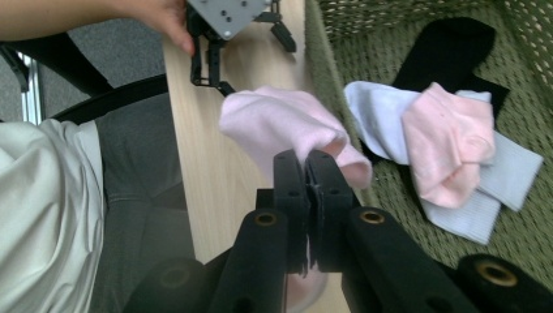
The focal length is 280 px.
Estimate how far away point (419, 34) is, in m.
0.354
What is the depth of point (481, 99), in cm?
30.9
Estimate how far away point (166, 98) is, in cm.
49.7
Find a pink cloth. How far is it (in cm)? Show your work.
Position in the image: (446, 120)
Opposite edges: (423, 198), (462, 98)
Size in the image = √((462 − 423)² + (198 − 98)²) = 107 px
True size ≈ 11.8 cm
Depth = focal length × true size ÷ size in the image = 280 × 11.8 ÷ 107 = 30.9 cm
